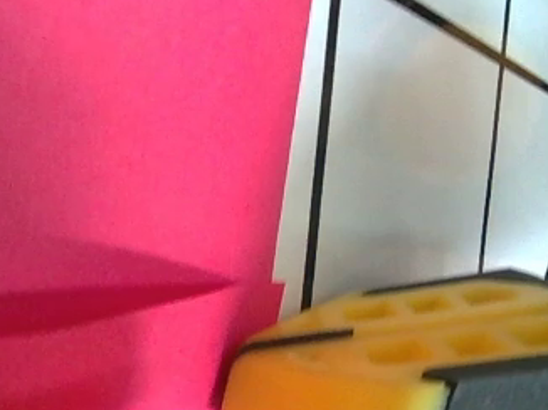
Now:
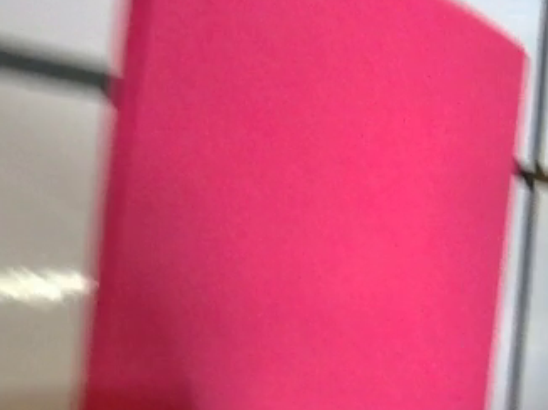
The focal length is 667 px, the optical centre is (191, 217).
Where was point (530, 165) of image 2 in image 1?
out of view
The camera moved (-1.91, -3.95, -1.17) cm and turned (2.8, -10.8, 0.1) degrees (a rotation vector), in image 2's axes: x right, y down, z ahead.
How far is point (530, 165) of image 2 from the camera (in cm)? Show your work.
Same point in image 1: out of view, so can't triangulate
Depth by eye ≈ 14.7 cm
